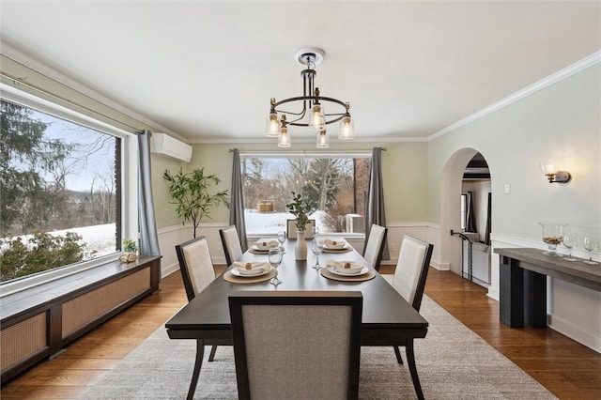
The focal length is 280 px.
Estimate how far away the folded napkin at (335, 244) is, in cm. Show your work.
Edges: (321, 243), (347, 243)
Actual size ≈ 26.3 cm
Size in the image = 347 - 321 = 26 px
Depth = focal length * actual size / size in the image = 280 * 26.3 / 26 = 283.2 cm
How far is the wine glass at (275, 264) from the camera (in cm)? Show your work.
Edges: (275, 247), (275, 286)
Actual size ≈ 25.1 cm
Size in the image = 286 - 247 = 39 px
Depth = focal length * actual size / size in the image = 280 * 25.1 / 39 = 180.2 cm
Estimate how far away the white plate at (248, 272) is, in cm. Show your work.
Edges: (229, 272), (273, 270)
Actual size ≈ 28.4 cm
Size in the image = sqrt((273 - 229)^2 + (272 - 270)^2) = 44 px
Depth = focal length * actual size / size in the image = 280 * 28.4 / 44 = 180.7 cm
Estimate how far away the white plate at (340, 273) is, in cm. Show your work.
Edges: (328, 271), (369, 271)
Actual size ≈ 26.9 cm
Size in the image = 369 - 328 = 41 px
Depth = focal length * actual size / size in the image = 280 * 26.9 / 41 = 183.7 cm
